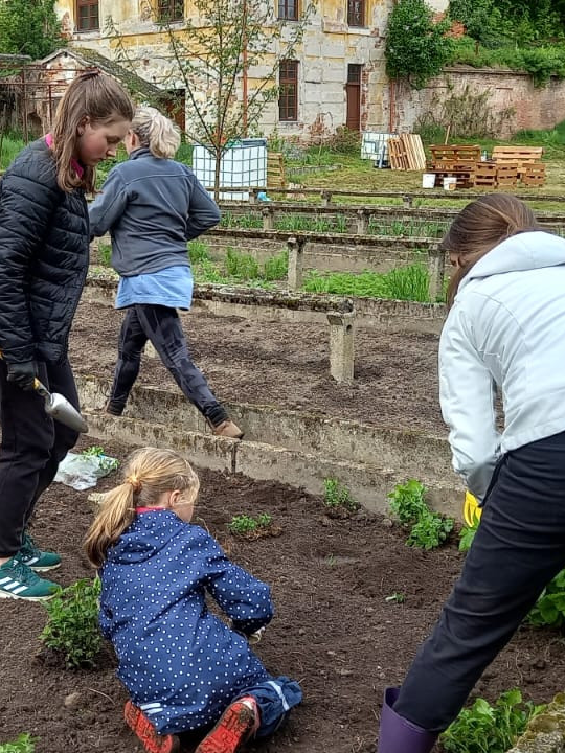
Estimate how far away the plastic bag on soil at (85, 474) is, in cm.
522.7
